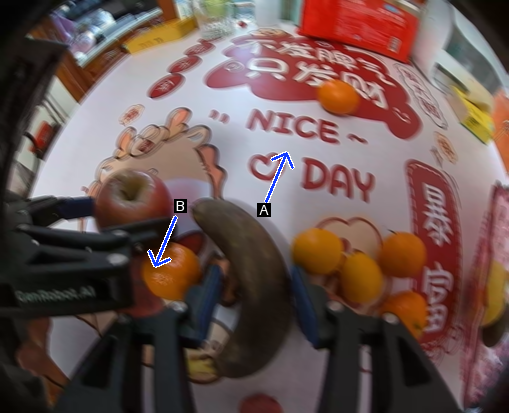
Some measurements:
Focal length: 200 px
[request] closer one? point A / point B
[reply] point B
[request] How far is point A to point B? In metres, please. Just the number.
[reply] 0.143
